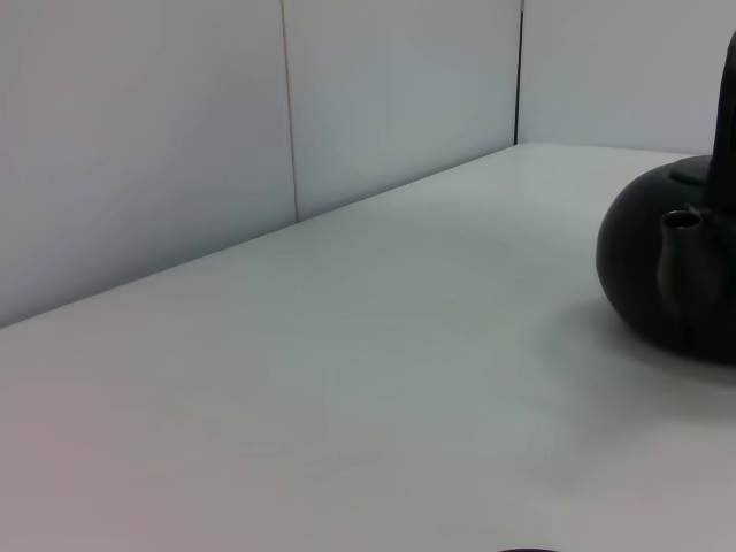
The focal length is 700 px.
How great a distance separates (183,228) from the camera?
53.5cm

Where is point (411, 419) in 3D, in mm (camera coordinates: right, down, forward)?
(23, 63, 313)

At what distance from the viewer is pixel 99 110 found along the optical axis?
463 mm

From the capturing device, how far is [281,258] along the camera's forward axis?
53.2cm

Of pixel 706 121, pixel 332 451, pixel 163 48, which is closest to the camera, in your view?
pixel 332 451

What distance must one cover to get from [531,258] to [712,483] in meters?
0.26

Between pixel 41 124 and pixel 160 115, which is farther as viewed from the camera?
pixel 160 115

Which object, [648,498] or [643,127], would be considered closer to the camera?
[648,498]

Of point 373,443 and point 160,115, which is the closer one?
point 373,443

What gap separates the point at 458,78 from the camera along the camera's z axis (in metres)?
0.79

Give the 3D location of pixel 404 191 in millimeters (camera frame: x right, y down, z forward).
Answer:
(45, -89, 714)

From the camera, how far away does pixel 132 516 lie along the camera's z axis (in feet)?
0.86

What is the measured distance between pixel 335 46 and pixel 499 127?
33.4 centimetres

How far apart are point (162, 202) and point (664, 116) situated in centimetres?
59.9

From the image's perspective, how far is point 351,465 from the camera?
0.28m

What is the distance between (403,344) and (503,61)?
0.59 meters

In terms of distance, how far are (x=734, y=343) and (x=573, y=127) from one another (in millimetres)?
619

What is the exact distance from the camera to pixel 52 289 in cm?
46.4

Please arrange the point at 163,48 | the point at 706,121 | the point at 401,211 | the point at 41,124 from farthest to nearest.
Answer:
the point at 706,121 → the point at 401,211 → the point at 163,48 → the point at 41,124

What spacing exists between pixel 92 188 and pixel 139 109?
0.208 feet

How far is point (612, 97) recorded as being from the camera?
84.7cm

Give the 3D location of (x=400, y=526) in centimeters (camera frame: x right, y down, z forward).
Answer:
(1.4, 8.8, 24.9)

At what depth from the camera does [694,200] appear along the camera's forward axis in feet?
1.07
